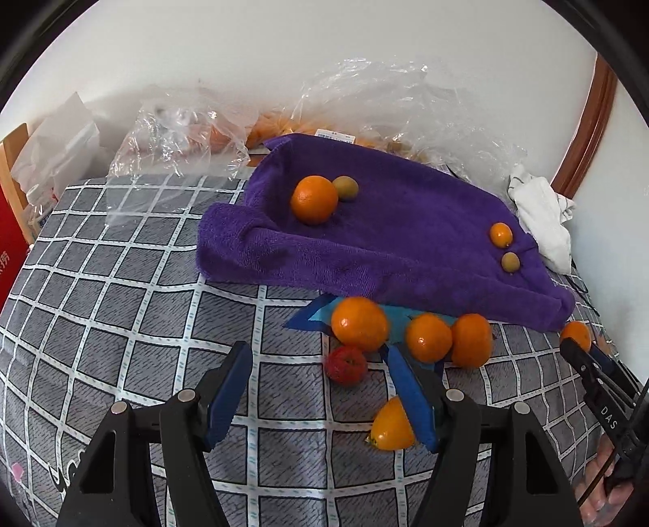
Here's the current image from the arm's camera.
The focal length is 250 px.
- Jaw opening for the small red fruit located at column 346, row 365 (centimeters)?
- 2.3 centimeters.
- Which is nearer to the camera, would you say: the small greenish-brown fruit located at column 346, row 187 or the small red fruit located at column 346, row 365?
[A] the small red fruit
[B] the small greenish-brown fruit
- A
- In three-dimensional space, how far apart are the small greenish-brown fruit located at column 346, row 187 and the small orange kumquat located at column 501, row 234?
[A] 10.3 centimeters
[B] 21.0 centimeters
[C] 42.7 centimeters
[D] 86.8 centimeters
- B
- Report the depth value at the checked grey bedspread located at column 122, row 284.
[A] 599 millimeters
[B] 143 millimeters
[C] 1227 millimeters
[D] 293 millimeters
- B
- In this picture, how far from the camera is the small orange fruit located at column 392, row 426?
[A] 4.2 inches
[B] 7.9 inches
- A
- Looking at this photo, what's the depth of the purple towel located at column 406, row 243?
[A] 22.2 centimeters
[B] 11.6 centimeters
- A
